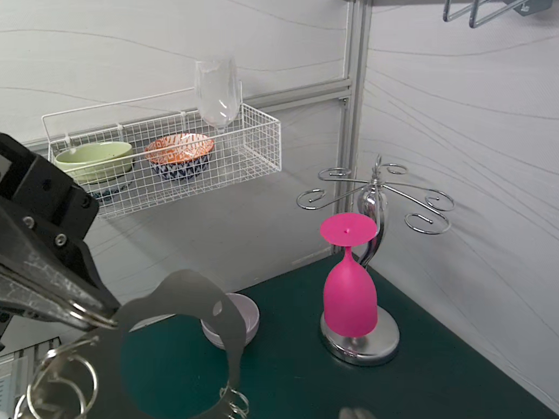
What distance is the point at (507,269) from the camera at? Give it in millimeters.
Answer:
713 millimeters
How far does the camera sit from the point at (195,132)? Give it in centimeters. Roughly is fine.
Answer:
73 centimeters
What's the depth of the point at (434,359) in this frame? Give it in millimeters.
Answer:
753 millimeters
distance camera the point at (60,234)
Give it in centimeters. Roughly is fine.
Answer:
18 centimeters
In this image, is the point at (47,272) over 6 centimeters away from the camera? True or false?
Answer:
True
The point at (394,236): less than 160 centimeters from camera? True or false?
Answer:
True
